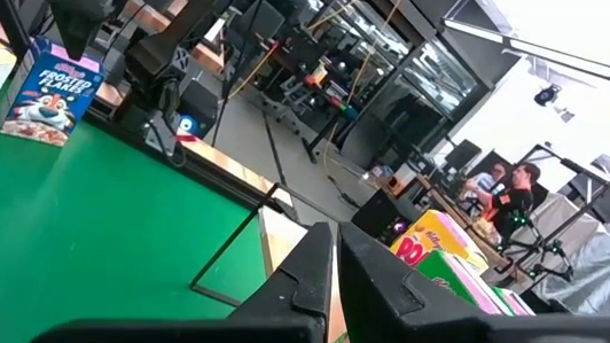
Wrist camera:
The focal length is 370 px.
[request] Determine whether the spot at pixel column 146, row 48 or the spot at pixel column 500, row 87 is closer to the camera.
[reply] the spot at pixel column 146, row 48
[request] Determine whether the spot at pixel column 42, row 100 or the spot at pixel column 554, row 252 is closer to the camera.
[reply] the spot at pixel column 42, row 100
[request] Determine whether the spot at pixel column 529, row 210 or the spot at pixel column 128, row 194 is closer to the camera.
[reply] the spot at pixel column 128, row 194
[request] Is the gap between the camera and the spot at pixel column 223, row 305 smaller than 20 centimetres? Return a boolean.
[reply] false
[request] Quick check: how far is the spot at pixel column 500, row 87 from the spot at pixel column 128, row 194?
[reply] It's about 510 centimetres.
